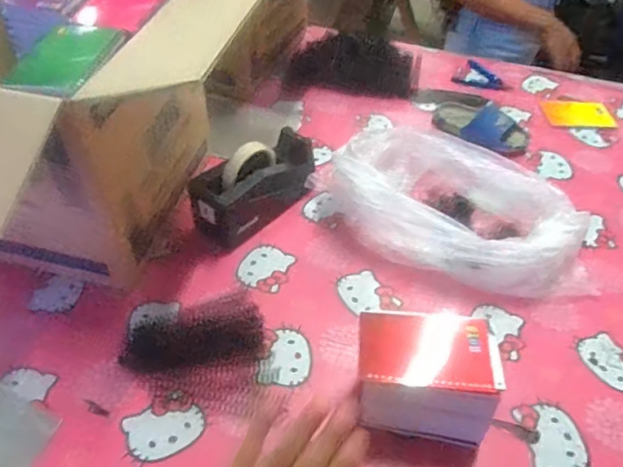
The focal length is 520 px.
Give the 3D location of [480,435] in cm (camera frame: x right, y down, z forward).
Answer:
(17.4, 20.8, 53.7)

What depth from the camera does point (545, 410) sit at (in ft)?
1.999

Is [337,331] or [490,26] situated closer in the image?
[337,331]

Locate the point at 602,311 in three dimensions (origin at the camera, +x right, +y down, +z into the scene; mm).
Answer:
(396, 106, 709)

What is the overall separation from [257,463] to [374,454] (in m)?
0.222

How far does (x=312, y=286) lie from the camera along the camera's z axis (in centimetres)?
72.5

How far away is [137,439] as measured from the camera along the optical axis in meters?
0.567

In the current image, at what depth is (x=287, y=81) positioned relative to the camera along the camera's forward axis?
109.5cm

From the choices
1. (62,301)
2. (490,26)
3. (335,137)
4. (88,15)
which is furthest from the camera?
(490,26)

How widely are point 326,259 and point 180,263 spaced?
20.8 cm

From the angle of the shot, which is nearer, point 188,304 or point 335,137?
point 188,304

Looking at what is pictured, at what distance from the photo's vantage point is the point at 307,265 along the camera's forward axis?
749 millimetres

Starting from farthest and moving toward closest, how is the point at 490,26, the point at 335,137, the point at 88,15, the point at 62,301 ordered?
the point at 490,26
the point at 335,137
the point at 62,301
the point at 88,15

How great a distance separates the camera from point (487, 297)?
71.6 centimetres

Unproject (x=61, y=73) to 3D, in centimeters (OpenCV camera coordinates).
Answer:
(-25.1, -16.1, 52.4)

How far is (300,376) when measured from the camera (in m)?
0.626

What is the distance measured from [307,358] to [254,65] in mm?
632

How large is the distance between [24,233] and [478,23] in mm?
1277

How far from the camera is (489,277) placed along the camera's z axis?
2.355 feet

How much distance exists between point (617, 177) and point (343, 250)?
53.7 cm

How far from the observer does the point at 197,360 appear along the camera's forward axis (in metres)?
0.635

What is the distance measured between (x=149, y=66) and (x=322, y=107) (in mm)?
511
